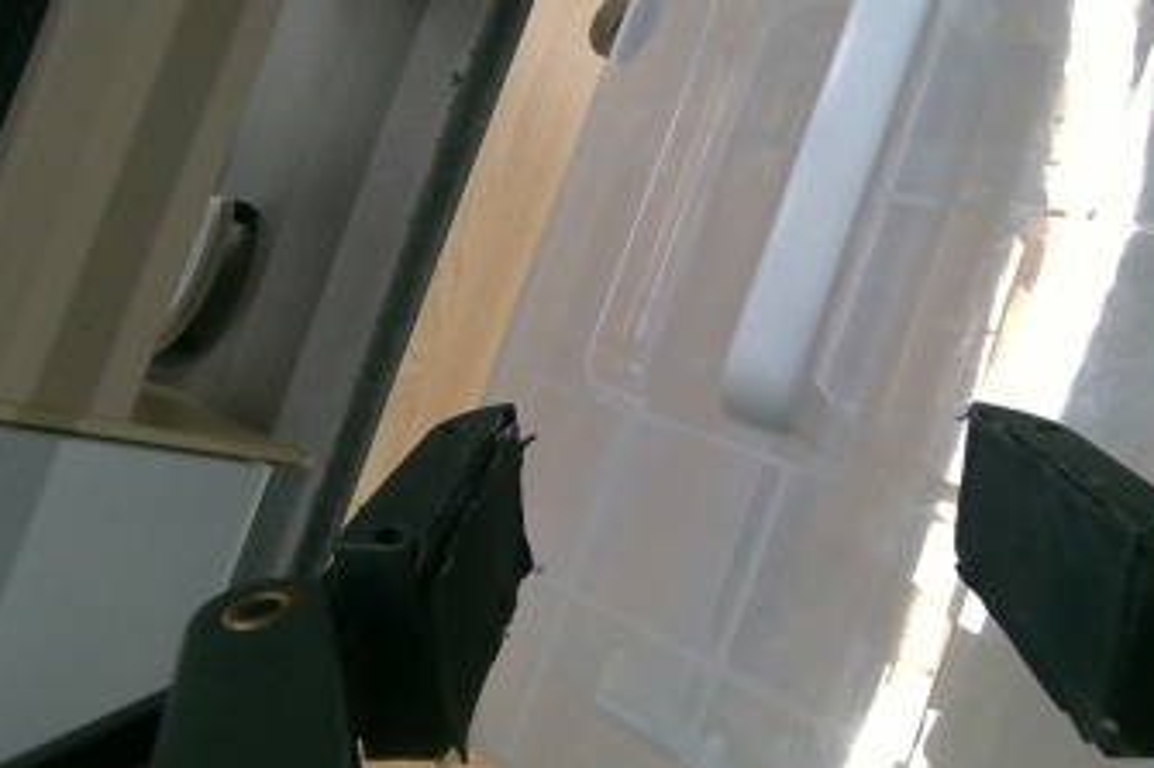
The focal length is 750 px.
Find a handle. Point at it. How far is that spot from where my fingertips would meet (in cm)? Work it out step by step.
Where the fingertips would meet: at (729, 460), depth ≈ 11.4 cm
Handle: at (804, 242), depth ≈ 11.2 cm
Forward = object depth − fingertip depth = 11.2 − 11.4 = -0.2 cm
Right of the fingertips ≈ 1.1 cm
Down from the fingertips ≈ -3.3 cm
Total distance = √(forward² + right² + down²) = √((-0.2)² + 1.1² + (-3.3)²) = 3.5 cm
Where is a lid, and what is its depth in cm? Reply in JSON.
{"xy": [1007, 260], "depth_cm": 28.5}
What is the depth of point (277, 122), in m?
1.786
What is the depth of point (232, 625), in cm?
6.4
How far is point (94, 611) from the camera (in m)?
1.221
